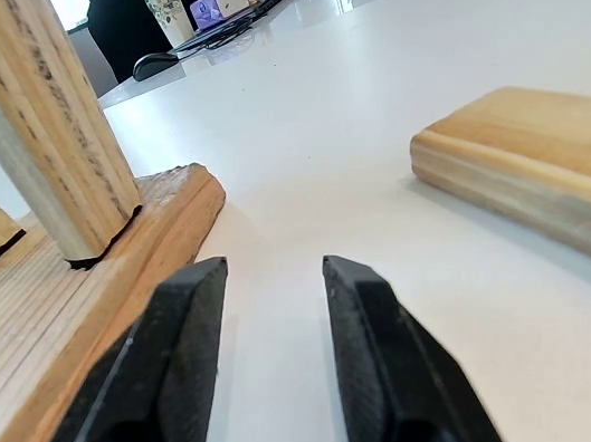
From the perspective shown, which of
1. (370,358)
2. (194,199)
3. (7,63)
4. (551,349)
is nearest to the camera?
(370,358)

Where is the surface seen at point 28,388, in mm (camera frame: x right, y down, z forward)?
(-81, 51, 97)

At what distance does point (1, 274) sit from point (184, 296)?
16.5 centimetres

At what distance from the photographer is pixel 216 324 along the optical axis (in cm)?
8.7

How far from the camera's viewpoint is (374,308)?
0.070 metres

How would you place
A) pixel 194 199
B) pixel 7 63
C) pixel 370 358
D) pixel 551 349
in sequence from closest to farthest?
pixel 370 358, pixel 551 349, pixel 7 63, pixel 194 199

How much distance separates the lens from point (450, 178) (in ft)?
0.463

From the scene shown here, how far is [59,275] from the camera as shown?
0.485 ft

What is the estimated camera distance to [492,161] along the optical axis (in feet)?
0.407

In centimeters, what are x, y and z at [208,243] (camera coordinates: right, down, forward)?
(-4.8, 1.3, 18.4)

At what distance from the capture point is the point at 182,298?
2.84 inches

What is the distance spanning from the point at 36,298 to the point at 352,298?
0.457ft

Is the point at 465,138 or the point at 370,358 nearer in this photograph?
the point at 370,358

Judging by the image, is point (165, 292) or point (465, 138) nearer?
point (165, 292)

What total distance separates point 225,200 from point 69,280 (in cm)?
9.8

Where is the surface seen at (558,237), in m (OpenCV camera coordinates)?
(0.084, 0.005, 0.112)

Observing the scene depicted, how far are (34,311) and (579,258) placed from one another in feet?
0.641

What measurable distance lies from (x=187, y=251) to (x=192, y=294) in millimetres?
97

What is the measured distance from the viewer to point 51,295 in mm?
136

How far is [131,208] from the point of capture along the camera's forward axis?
6.58 inches

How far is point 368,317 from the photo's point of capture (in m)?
0.068

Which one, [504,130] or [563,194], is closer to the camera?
[563,194]
